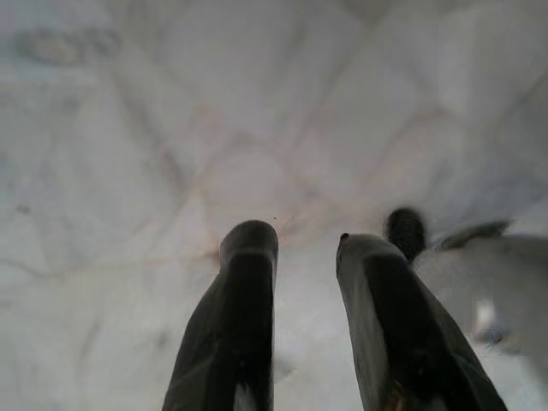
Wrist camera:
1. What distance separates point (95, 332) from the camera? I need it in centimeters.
79 cm.
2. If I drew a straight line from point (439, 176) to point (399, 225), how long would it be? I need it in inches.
4 in.
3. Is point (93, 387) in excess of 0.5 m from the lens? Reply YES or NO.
YES.
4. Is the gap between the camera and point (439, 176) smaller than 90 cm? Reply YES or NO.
YES.
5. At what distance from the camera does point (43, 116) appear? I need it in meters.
0.82 m.
